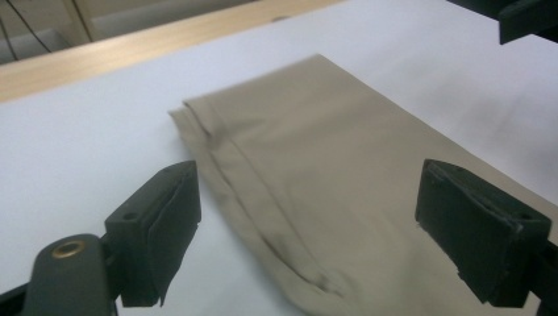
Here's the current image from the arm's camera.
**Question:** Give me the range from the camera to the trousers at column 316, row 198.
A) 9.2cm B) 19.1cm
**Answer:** B

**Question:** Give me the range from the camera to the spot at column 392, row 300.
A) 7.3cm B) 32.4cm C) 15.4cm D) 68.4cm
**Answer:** C

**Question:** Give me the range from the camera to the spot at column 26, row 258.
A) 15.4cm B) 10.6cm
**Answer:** A

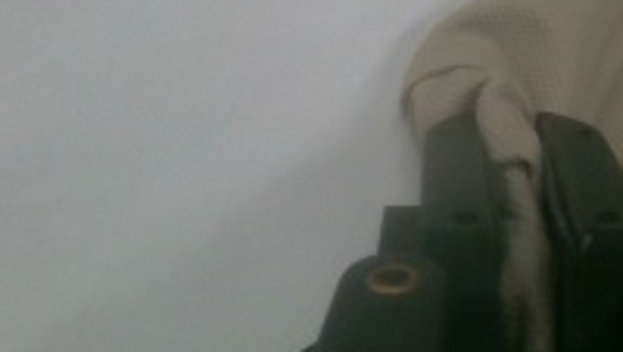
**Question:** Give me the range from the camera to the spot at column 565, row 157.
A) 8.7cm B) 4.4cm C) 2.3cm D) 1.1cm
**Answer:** A

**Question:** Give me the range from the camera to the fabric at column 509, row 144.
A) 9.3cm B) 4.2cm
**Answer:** A

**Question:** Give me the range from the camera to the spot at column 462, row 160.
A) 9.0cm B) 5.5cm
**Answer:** A

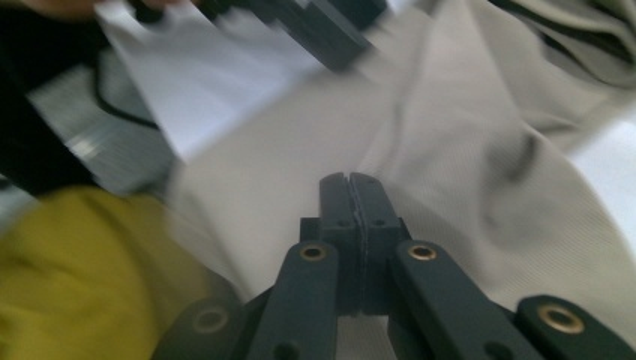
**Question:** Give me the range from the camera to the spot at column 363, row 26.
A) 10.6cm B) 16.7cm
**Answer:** B

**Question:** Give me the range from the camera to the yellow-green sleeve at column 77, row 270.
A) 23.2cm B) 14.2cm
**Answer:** A

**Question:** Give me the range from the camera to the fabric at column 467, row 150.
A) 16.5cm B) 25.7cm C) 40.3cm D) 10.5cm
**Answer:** D

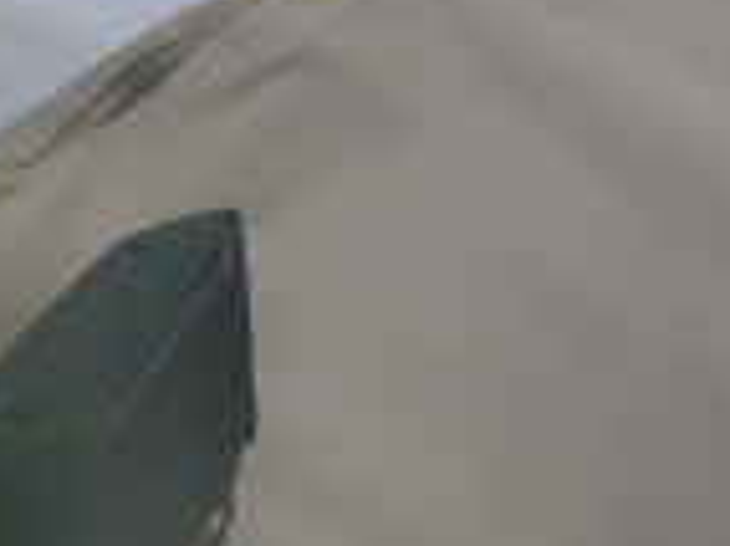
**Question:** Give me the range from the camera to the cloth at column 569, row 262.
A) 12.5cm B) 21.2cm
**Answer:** B

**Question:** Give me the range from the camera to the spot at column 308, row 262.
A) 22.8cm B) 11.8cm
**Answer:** A

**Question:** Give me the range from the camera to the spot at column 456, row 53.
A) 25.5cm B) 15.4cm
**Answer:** A

